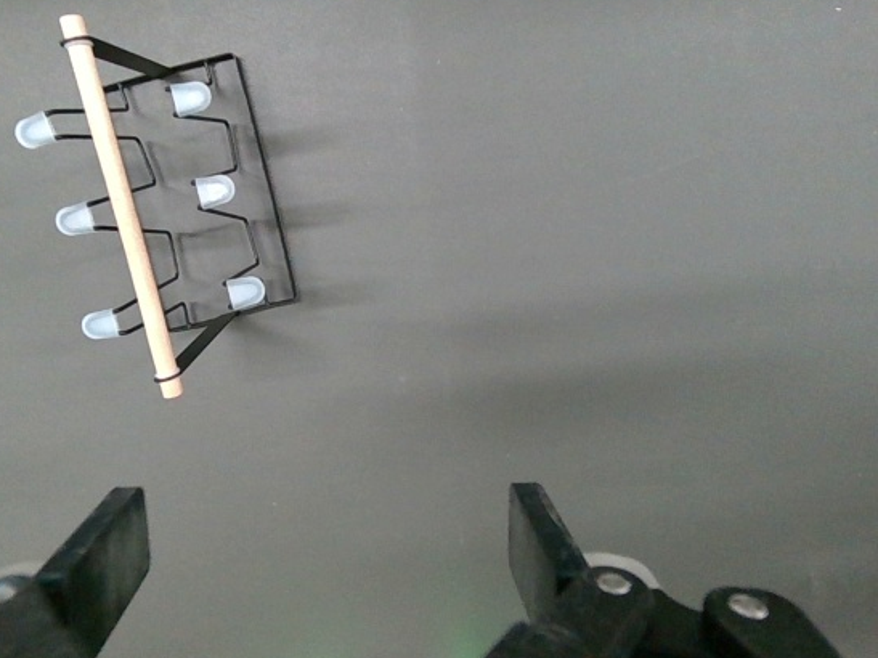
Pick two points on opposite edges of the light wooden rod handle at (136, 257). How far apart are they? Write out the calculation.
Actual size ≈ 24.7 cm
Endpoints: (70, 15), (175, 396)
Size in pixels = √((175 − 70)² + (396 − 15)²) = 395 px
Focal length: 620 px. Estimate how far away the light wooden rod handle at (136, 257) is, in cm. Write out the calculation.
Depth = focal length × actual size ÷ size in pixels = 620 × 24.7 ÷ 395 = 38.8 cm
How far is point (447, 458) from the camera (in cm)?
61.2
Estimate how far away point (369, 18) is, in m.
0.537
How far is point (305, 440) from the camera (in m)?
0.611
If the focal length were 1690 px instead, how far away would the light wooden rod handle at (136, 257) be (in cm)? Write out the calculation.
Depth = focal length × actual size ÷ size in pixels = 1690 × 24.7 ÷ 395 = 105.7 cm
